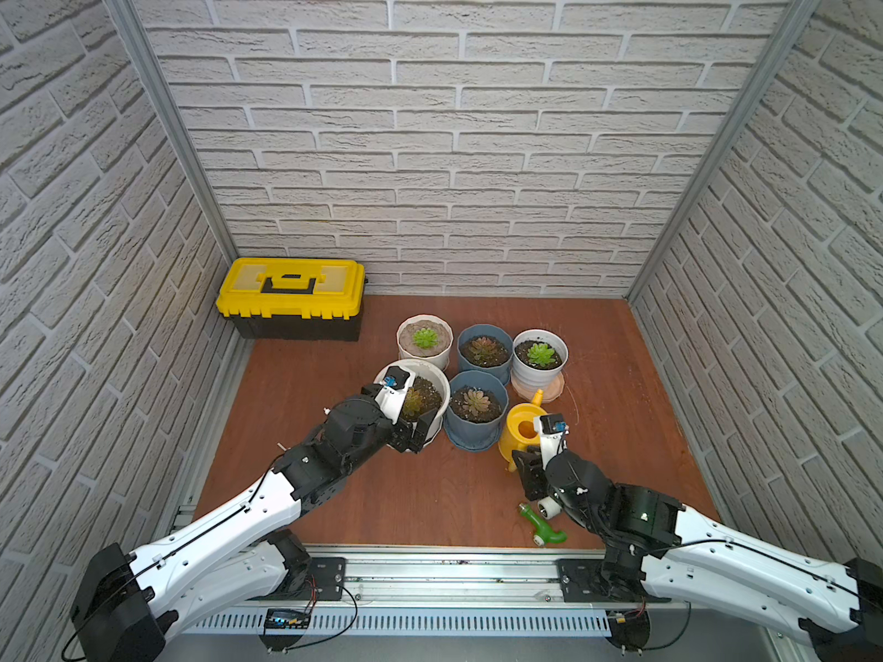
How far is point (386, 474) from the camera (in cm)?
89.4
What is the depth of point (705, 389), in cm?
95.2
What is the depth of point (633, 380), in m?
1.050
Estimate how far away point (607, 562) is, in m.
0.675
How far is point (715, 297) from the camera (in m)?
0.916
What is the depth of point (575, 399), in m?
1.008
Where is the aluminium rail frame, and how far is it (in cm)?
(493, 595), 74.8 cm
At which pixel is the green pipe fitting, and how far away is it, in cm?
(543, 534), 79.4 cm
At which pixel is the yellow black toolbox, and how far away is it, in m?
(321, 300), 1.022 m
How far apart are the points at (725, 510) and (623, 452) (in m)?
0.245
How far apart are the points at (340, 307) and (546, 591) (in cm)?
74.2
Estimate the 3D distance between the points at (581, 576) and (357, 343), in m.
0.740
